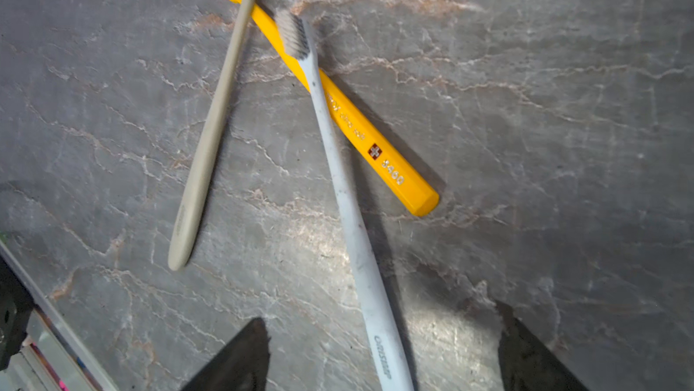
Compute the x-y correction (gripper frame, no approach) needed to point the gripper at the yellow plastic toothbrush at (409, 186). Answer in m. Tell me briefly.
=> Shift 0.012 metres to the right and 0.024 metres up.
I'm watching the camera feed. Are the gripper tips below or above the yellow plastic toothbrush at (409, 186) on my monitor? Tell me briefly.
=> In the frame, the gripper tips are below the yellow plastic toothbrush at (409, 186).
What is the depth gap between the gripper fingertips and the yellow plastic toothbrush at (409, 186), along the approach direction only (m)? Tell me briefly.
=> 0.049 metres.
